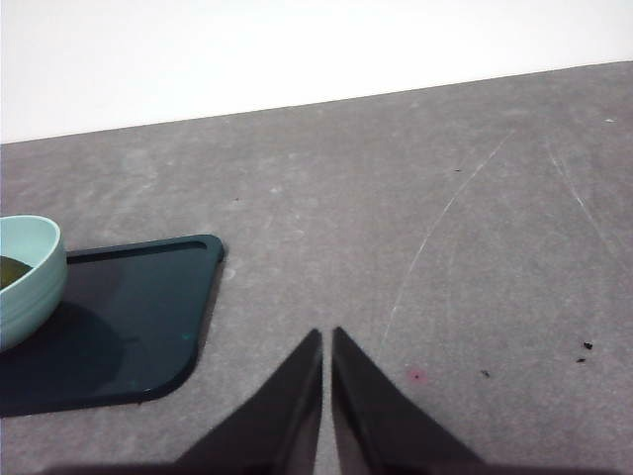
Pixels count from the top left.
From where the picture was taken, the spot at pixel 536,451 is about 20.8 cm away.
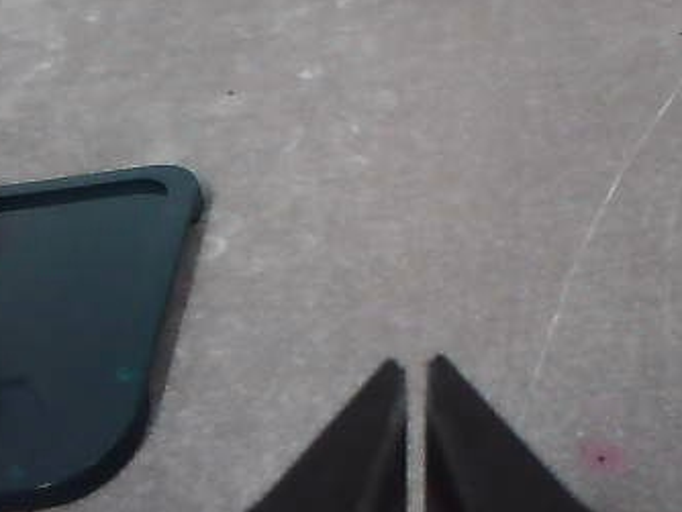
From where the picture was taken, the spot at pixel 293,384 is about 29.5 cm away.
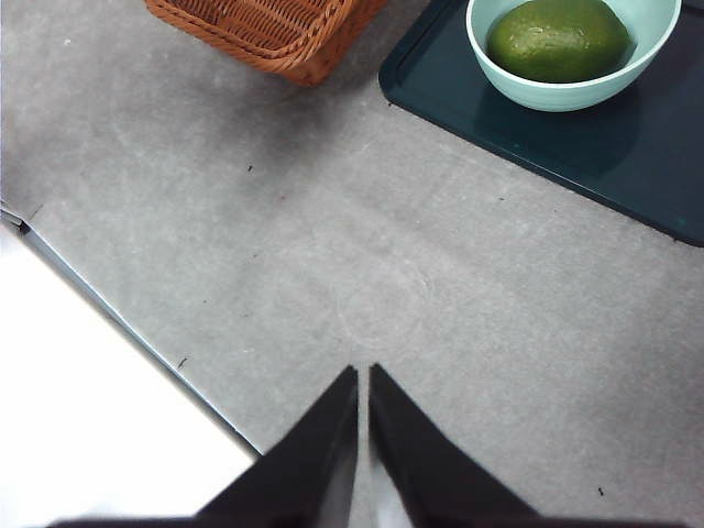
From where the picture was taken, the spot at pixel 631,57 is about 31.4 cm away.
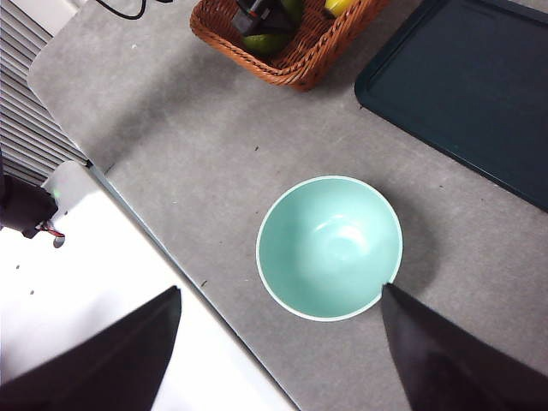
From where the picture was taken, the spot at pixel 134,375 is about 9.1 cm away.
